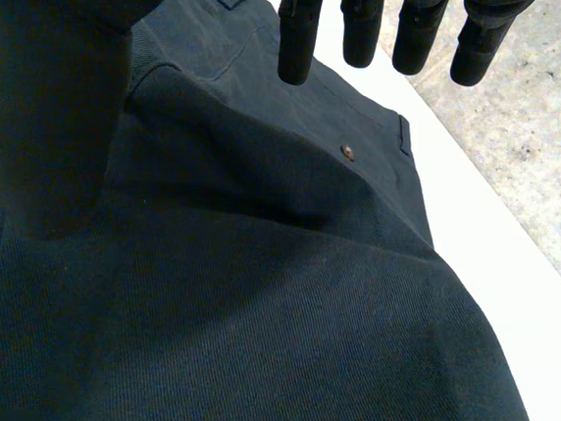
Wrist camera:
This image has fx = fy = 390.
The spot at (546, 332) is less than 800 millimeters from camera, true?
Yes.
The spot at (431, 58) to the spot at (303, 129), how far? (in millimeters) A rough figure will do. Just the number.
515
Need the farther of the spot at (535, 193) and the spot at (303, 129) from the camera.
spot at (535, 193)
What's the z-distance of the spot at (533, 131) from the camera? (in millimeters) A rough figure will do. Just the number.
593
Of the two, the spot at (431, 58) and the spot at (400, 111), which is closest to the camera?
spot at (400, 111)
